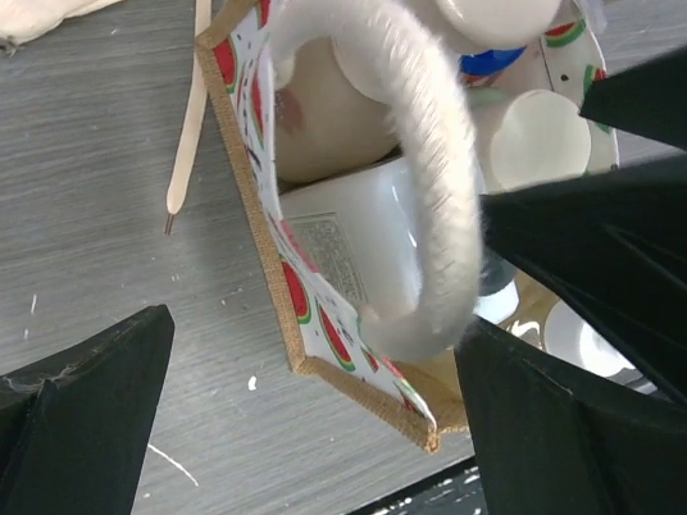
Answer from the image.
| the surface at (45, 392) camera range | 3.2 inches |
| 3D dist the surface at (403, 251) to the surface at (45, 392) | 4.7 inches |
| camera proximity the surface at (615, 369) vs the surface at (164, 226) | the surface at (615, 369) |
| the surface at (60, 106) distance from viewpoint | 10.8 inches |
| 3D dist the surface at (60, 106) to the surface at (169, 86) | 2.4 inches |
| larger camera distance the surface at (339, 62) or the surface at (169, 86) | the surface at (169, 86) |
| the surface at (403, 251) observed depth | 6.8 inches |
